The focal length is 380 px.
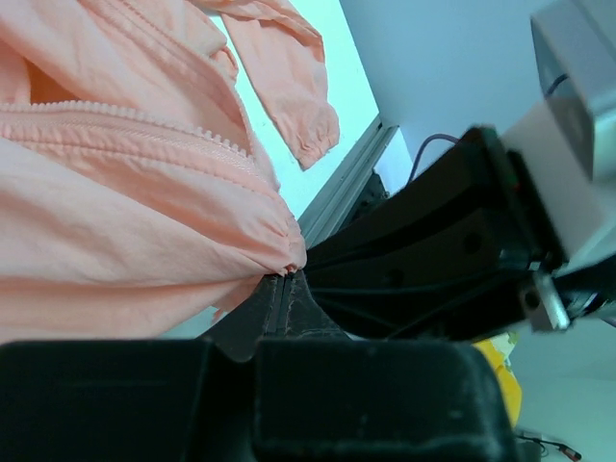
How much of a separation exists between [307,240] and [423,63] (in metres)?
0.430

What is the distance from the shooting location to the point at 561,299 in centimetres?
12.4

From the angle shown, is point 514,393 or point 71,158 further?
point 514,393

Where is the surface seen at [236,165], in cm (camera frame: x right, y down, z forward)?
(-2.4, -2.6, 13.9)

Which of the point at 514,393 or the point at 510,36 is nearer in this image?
the point at 510,36

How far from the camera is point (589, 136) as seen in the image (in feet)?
0.355

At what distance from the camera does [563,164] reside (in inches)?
4.84

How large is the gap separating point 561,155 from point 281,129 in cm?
32.1

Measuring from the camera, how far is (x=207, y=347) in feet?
0.128

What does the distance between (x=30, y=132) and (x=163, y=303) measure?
3.07 inches

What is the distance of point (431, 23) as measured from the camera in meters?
0.613

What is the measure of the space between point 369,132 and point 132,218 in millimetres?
566

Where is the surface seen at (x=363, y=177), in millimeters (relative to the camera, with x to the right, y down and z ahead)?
(94, -86, 571)

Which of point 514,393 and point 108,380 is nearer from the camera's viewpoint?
point 108,380

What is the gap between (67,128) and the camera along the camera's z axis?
13.4cm

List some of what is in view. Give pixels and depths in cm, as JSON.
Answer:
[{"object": "zipper teeth", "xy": [144, 120], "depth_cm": 13.4}, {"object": "sleeve cuff", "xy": [310, 135], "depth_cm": 44.7}]

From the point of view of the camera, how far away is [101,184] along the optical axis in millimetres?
134

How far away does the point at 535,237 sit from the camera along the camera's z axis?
0.123 m
